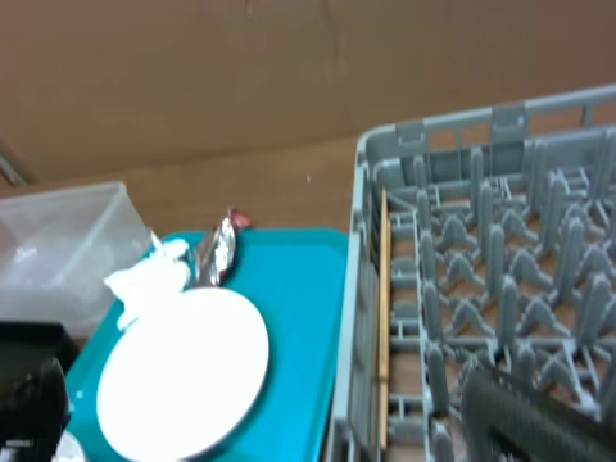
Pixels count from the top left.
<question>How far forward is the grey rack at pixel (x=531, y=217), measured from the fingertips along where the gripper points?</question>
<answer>31.3 centimeters</answer>
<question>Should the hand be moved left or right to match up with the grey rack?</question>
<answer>right</answer>
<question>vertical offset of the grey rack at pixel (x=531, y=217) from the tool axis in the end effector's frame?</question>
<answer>9.0 centimeters down</answer>
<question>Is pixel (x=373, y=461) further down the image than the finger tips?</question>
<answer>yes</answer>
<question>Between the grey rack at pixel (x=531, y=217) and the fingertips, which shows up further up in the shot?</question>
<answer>the grey rack at pixel (x=531, y=217)</answer>
